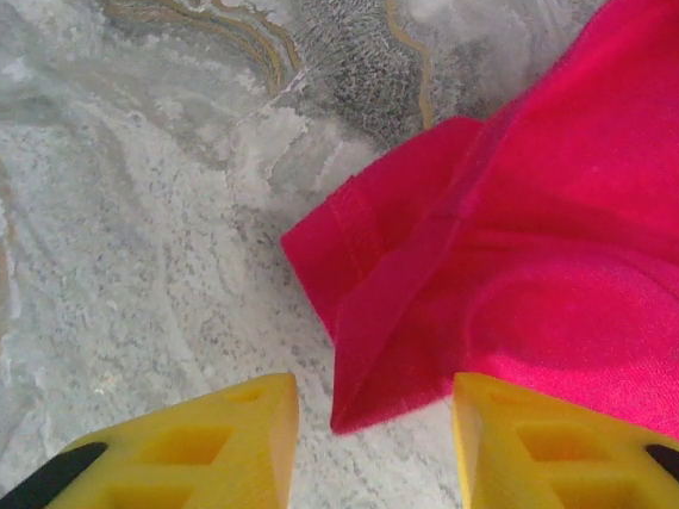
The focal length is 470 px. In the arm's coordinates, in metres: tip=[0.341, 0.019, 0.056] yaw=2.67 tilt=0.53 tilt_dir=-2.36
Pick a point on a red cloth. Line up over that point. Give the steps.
Red cloth: at (548, 247)
Where the gripper would land: (365, 383)
Gap right in the image ≈ 0.051 m
Gap up in the image ≈ 0.029 m
Image right, in the arm's axes = (cos(yaw), sin(yaw)) = (cos(2.67), sin(2.67)) = (-0.891, 0.454)
Image up, in the arm's axes = (-sin(yaw), cos(yaw)) = (-0.454, -0.891)
Move = gap right × image right + gap up × image up = 0.051 × (-0.891, 0.454) + 0.029 × (-0.454, -0.891) = (-0.059, -0.003) m
Goal = tip + move = (0.341, 0.019) + (-0.059, -0.003) = (0.282, 0.016) m
Distance to move = √((-0.059)² + (-0.003)²) = 0.059 m
Already lined up (within 0.02 m)? 0.059 ≥ 0.02, so no
